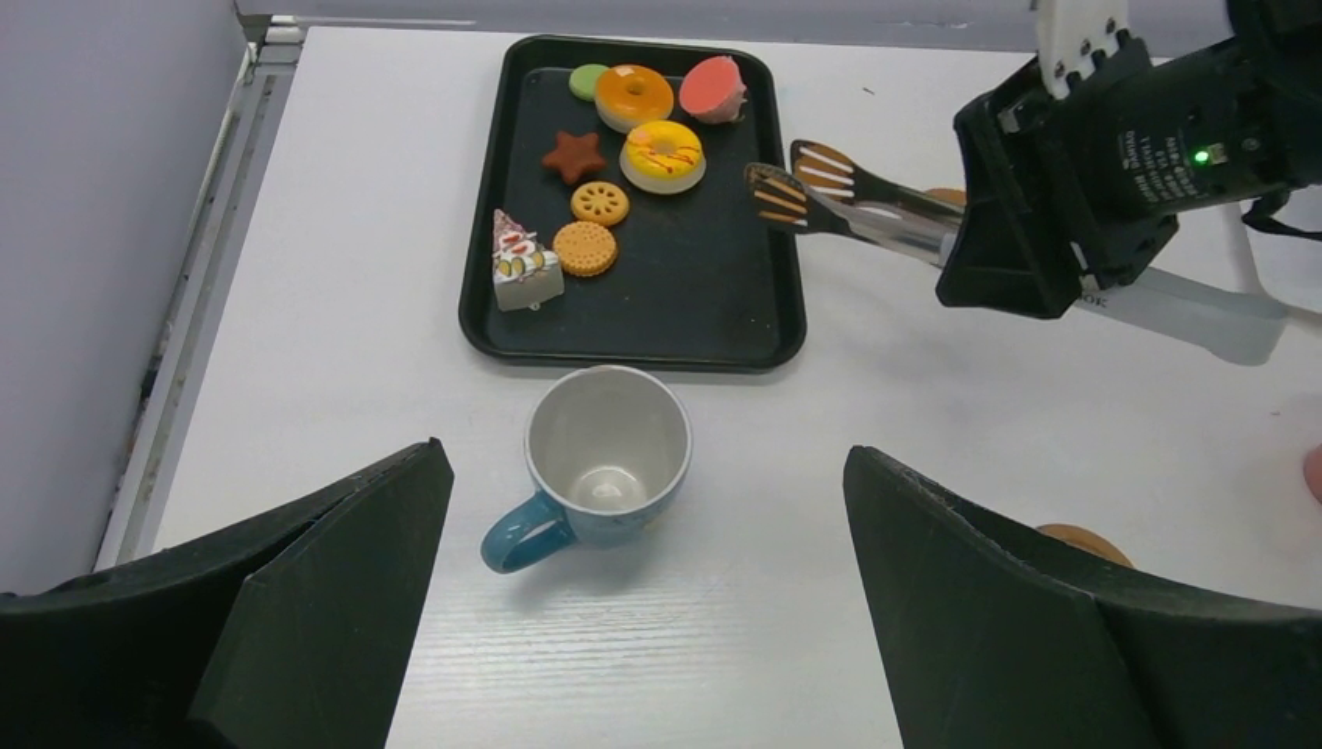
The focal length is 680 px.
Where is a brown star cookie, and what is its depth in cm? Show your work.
Pixel: (576, 159)
Opposite edges: (546, 168), (597, 141)
Size in the image = √((597 − 546)² + (168 − 141)²) = 58 px
Real size ≈ 4.8 cm
Depth = focal length × real size / size in the image = 680 × 4.8 / 58 = 56.3 cm
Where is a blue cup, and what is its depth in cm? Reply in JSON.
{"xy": [608, 437], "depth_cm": 39.5}
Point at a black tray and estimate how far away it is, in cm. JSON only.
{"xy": [696, 303], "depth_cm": 50.2}
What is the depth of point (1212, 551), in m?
0.446
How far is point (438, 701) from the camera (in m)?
0.360
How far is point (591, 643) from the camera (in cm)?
38.1
